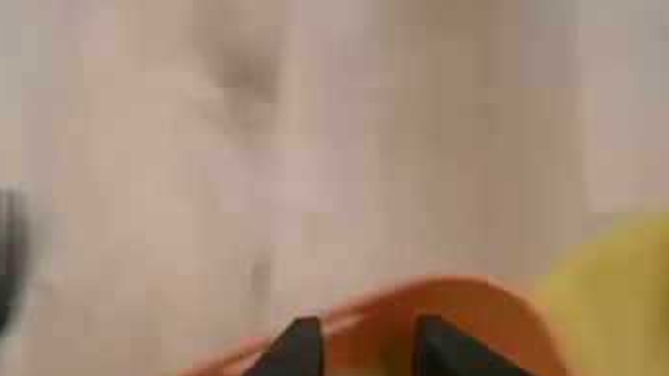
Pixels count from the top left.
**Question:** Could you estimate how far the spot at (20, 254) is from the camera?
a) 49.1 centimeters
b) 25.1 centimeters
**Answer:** b)

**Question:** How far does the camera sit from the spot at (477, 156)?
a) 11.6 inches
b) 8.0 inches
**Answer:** a)

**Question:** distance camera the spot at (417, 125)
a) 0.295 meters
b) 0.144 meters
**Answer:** a)

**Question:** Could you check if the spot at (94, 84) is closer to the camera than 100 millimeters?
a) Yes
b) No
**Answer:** b)

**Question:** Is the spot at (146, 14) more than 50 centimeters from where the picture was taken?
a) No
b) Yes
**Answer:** a)

